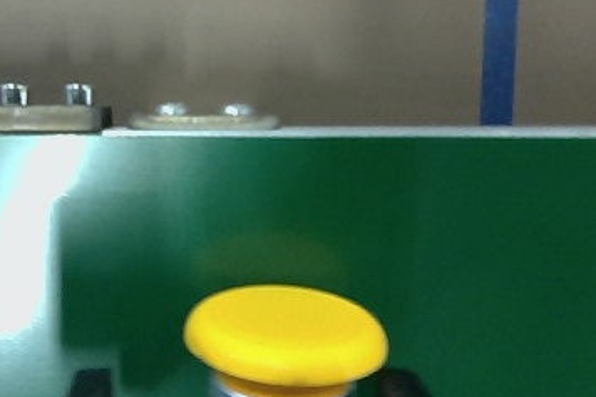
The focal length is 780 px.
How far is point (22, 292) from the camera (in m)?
0.173
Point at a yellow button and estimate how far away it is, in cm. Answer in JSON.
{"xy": [275, 335], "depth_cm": 14.6}
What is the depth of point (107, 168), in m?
0.171
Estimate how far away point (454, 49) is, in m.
0.237
